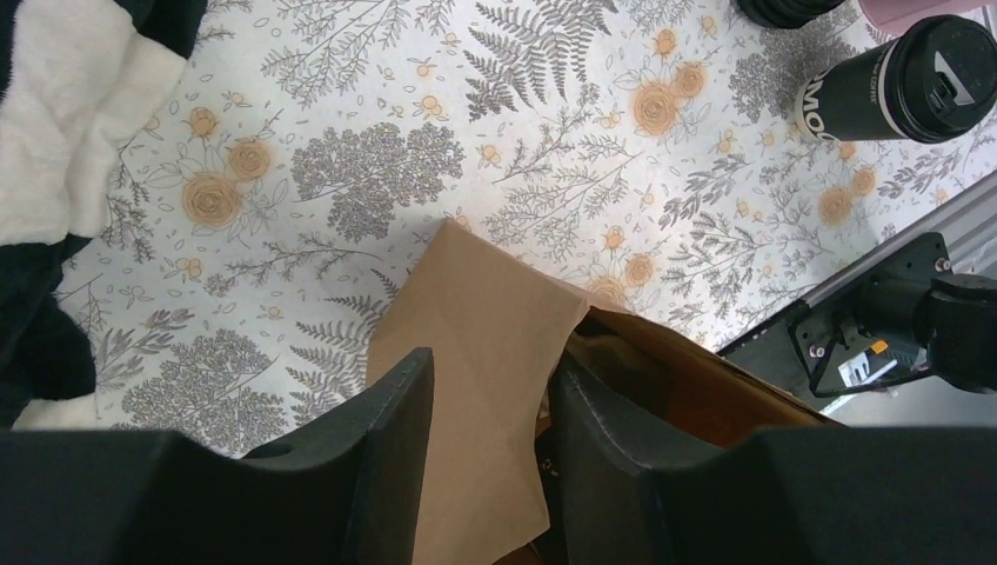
**Question:** Find x, y, z, in centimeters, such that the black lid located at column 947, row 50 is at the fingertip point plus (x, y, z) along the camera axes x right, y down, z forward.
**Answer:** 32.2, -18.9, 21.0

